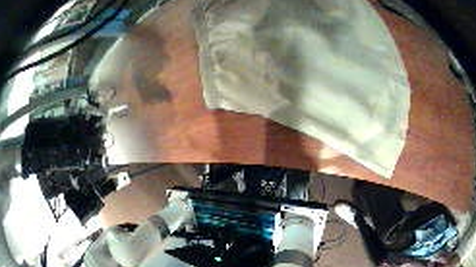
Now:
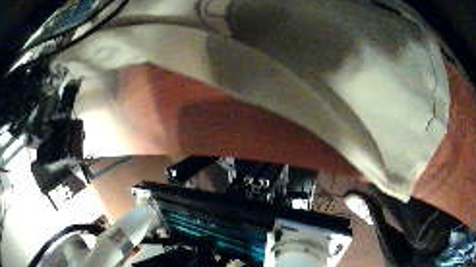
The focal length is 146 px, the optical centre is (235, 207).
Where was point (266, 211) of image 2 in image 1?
[274, 200]
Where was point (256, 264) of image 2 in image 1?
[266, 242]
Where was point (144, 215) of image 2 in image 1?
[179, 210]
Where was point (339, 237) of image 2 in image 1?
[321, 211]
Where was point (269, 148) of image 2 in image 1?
[278, 160]
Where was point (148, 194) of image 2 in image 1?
[184, 194]
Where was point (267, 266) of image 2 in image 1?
[276, 240]
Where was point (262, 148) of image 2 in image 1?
[275, 160]
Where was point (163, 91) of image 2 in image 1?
[225, 128]
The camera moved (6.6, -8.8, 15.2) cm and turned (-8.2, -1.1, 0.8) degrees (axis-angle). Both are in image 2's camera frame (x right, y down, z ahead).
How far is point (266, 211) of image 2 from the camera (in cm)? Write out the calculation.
Same point in image 1: (274, 200)
Lens distortion: small
Without the rotation = (274, 200) rotated by (8.2, 1.1, -0.8) degrees = (277, 178)
Parallax in y = 178 - 211 = -33 px
Pixels from centre = 178 - 207 = -29 px
Depth = (focal length * move down - pixels from centre * move ahead) / parallax = (146 * (-8.8) - (-29) * 15.2) / (-33) = (-1284.8 - (-440.8)) / (-33) = -844 / (-33) = 25.6 cm
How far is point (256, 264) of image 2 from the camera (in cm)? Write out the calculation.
Same point in image 1: (266, 242)
Lens distortion: small
Without the rotation = (266, 242) rotated by (8.2, 1.1, -0.8) degrees = (269, 220)
Parallax in y = 220 - 264 = -44 px
Pixels from centre = 220 - 207 = 13 px
Depth = (focal length * move down - pixels from centre * move ahead) / parallax = (146 * (-8.8) - 13 * 15.2) / (-44) = (-1284.8 - 197.6) / (-44) = -1482.4 / (-44) = 33.7 cm
